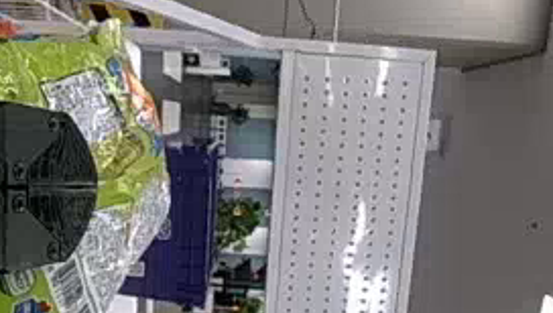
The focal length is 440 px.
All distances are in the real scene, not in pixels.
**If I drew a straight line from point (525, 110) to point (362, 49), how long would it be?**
about 2.21 meters

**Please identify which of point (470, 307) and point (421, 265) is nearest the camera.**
point (470, 307)

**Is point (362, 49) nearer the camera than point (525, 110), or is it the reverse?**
point (362, 49)

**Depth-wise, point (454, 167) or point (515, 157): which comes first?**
point (515, 157)

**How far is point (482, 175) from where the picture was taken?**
about 2.77 meters

